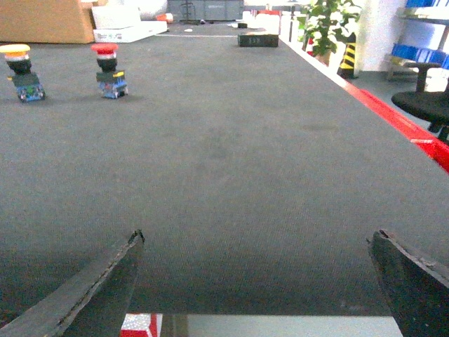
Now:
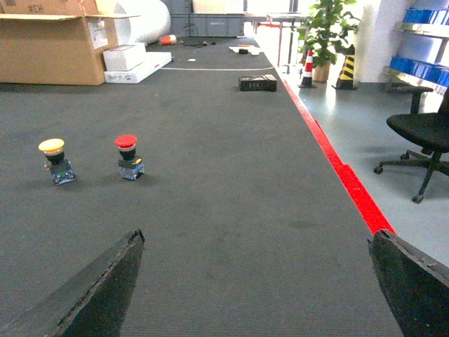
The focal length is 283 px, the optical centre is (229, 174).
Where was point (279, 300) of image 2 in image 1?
[293, 185]
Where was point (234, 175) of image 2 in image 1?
[233, 96]
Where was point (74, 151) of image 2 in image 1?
[49, 81]
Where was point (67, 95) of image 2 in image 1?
[52, 49]
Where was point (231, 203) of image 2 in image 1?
[230, 113]
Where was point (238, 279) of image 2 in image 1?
[238, 168]
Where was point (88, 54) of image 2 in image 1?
[75, 7]
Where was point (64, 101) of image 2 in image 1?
[47, 52]
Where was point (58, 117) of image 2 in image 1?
[38, 62]
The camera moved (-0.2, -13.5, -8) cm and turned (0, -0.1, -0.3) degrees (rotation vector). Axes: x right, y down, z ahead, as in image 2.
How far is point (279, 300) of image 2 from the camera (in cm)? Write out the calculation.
In image 1: (293, 185)
Lens distortion: small
Without the rotation = (293, 185) rotated by (0, 0.1, 0.3) degrees = (293, 185)
Disparity in y = 185 - 300 = -115 px
Pixels from centre = 185 - 174 = 11 px
Depth = (focal length · move down - pixels from centre · move ahead) / disparity = (283 · (-13.5) - 11 · (-8)) / (-115) = (-3820.5 - (-88)) / (-115) = -3732.5 / (-115) = 32.5 cm
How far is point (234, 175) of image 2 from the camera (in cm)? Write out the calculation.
In image 1: (233, 96)
Lens distortion: small
Without the rotation = (233, 96) rotated by (0, 0.1, 0.3) degrees = (234, 96)
Disparity in y = 96 - 175 = -79 px
Pixels from centre = 96 - 174 = -78 px
Depth = (focal length · move down - pixels from centre · move ahead) / disparity = (283 · (-13.5) - (-78) · (-8)) / (-79) = (-3820.5 - 624) / (-79) = -4444.5 / (-79) = 56.3 cm
